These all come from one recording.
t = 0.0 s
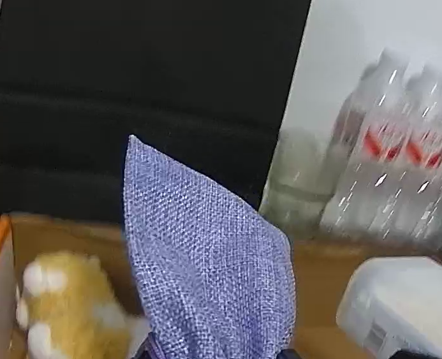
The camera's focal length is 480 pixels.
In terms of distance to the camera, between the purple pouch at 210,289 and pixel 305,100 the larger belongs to pixel 305,100.
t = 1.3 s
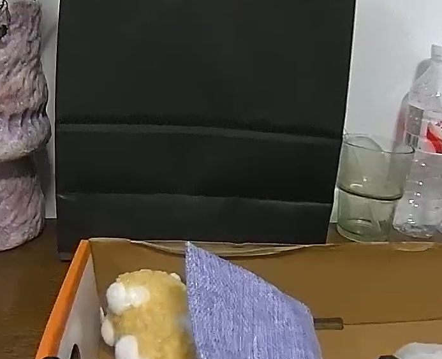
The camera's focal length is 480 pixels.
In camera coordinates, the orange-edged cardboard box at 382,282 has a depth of thirty-five centimetres.
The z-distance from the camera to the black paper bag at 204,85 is forty centimetres.
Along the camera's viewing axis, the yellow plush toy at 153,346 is twenty-three centimetres out.
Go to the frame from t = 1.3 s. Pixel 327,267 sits thirty-four centimetres from the camera.
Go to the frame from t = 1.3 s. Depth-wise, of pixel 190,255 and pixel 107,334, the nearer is pixel 190,255.
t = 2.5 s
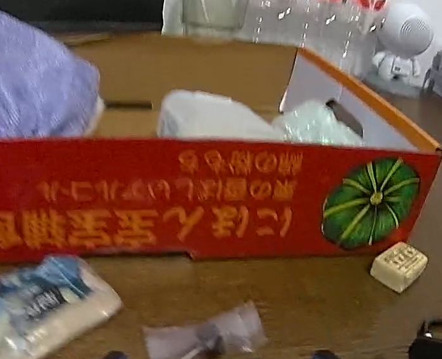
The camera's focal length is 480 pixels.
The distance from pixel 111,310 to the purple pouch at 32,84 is seventeen centimetres.
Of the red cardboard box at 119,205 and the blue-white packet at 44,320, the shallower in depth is the blue-white packet.
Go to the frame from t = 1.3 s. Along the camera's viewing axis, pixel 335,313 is thirty-five centimetres out.
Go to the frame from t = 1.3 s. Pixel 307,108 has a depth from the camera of forty-one centimetres.
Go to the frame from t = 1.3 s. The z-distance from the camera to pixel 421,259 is thirty-four centimetres.
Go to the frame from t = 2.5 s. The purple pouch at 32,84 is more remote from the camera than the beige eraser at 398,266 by four centimetres.
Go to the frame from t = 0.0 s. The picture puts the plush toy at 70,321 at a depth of twenty-three centimetres.
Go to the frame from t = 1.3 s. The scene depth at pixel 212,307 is twenty-two centimetres.
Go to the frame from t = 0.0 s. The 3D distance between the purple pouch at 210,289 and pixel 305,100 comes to forty-three centimetres.
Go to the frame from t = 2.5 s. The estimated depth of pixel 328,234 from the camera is twenty-six centimetres.
